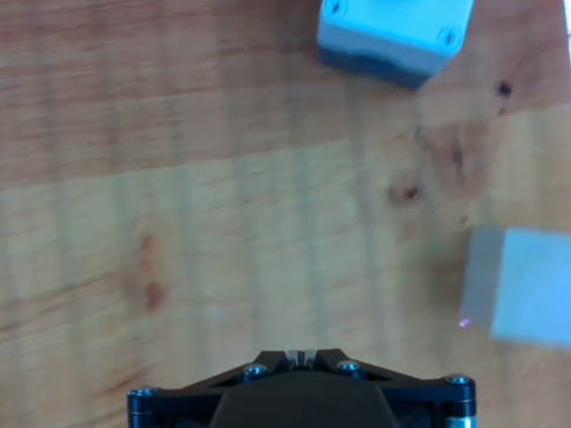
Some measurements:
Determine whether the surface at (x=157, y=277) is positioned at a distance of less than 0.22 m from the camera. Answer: No.
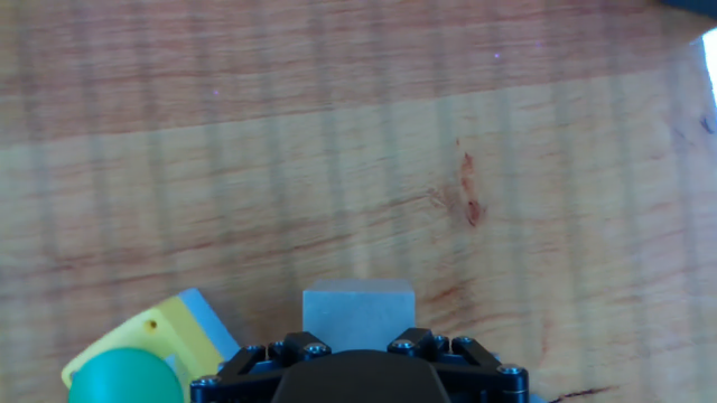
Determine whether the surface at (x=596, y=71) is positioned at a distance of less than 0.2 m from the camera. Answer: No.
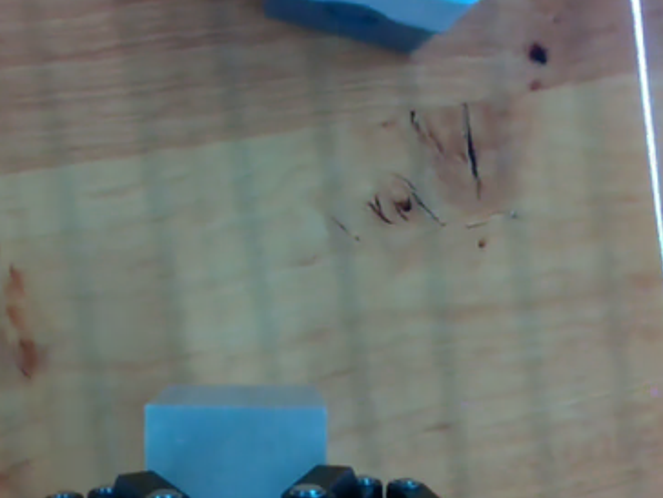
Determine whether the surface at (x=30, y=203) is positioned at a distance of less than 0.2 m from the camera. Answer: No.
